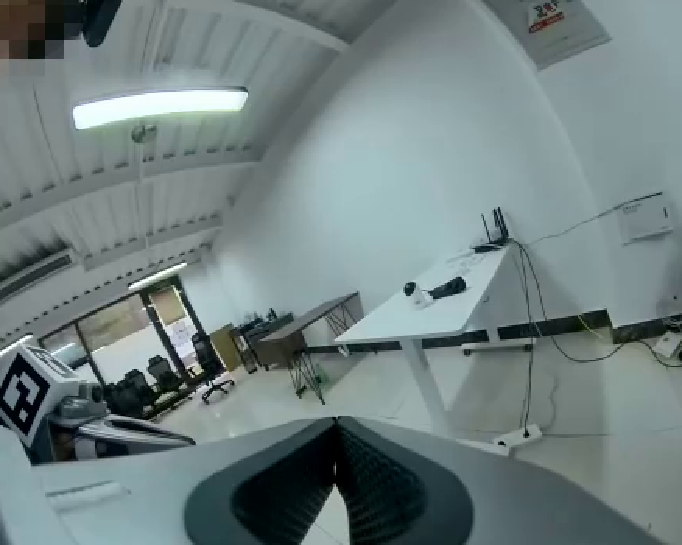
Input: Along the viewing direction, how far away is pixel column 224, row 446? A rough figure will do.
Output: 6 cm
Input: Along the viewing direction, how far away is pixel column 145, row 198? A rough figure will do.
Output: 232 cm
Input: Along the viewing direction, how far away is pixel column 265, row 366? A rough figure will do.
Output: 354 cm
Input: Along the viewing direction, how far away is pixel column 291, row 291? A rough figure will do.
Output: 314 cm
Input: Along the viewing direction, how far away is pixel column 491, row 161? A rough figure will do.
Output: 126 cm
